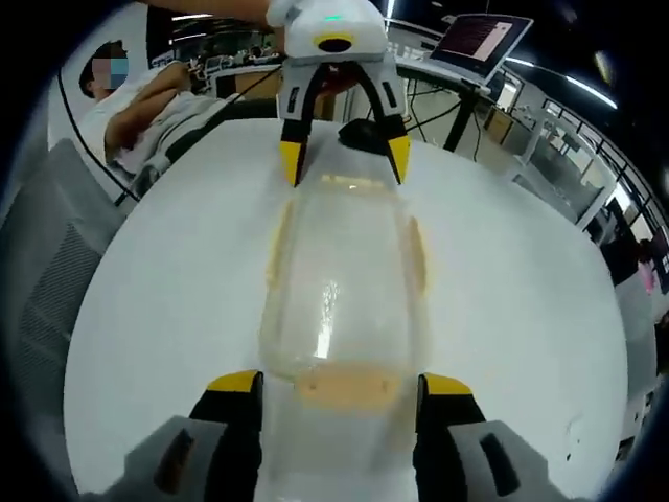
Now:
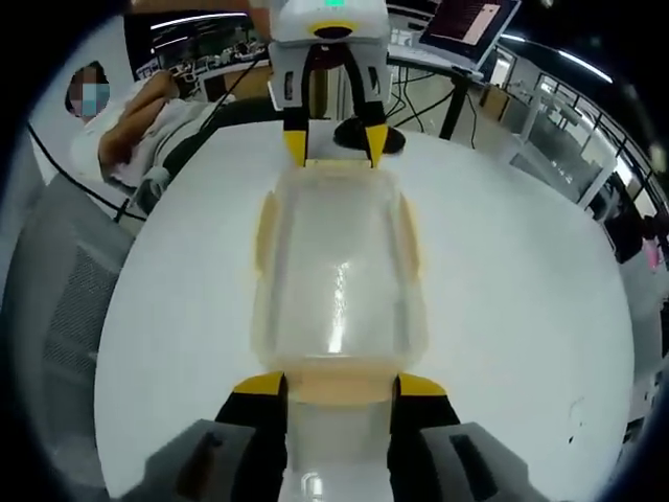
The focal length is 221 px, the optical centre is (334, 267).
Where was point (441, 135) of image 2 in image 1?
[445, 146]
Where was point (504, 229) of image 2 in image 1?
[506, 245]
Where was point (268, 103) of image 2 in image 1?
[275, 105]
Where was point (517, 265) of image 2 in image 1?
[519, 281]
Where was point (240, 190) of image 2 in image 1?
[237, 183]
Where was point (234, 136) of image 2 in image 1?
[238, 130]
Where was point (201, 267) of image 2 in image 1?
[186, 256]
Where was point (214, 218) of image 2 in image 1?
[207, 207]
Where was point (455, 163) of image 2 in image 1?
[459, 176]
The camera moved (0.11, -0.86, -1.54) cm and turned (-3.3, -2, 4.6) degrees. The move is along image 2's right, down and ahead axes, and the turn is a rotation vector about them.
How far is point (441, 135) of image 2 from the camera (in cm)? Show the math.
Match in image 1: (445, 146)
Lens distortion: too large to triangulate
Estimated depth ≈ 50.1 cm
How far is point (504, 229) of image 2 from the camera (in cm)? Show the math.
Match in image 1: (506, 245)
Lens distortion: too large to triangulate
Estimated depth ≈ 22.0 cm
